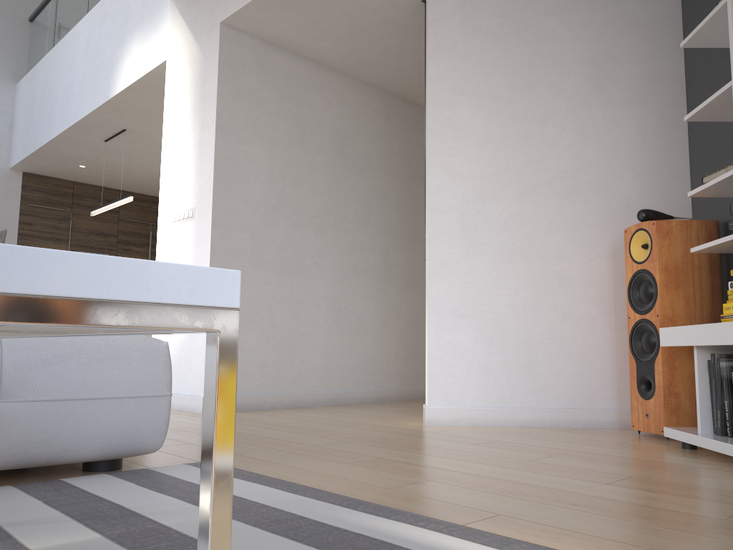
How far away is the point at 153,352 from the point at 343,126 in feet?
10.4

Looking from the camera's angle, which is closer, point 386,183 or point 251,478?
point 251,478

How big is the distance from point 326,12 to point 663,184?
227 centimetres

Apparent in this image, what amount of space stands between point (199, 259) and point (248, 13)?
1591 millimetres

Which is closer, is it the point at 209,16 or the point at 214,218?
the point at 214,218

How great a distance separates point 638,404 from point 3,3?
833cm

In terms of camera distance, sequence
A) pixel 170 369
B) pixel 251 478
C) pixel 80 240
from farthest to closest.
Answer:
1. pixel 80 240
2. pixel 170 369
3. pixel 251 478

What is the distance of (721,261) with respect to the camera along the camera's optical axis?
3.14 m

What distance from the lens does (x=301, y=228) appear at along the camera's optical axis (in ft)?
14.7

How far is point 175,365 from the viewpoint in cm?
414

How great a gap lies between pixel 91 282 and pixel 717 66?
354cm

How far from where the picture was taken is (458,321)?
11.2ft

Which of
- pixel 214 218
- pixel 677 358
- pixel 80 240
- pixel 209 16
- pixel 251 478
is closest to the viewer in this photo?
pixel 251 478

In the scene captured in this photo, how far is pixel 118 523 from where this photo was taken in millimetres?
1343

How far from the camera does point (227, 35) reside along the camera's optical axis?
417cm

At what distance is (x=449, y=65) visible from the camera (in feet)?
11.8

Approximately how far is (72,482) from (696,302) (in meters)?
2.65

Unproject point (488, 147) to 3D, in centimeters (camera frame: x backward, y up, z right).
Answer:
(-352, 71, 68)

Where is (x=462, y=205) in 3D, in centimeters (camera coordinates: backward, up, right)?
(-348, 38, 53)

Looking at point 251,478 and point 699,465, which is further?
point 699,465

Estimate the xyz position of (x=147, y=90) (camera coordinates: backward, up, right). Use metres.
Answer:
(-5.24, 1.52, -1.80)

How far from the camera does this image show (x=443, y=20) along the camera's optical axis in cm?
362

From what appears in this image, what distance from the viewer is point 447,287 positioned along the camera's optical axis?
3.43 m
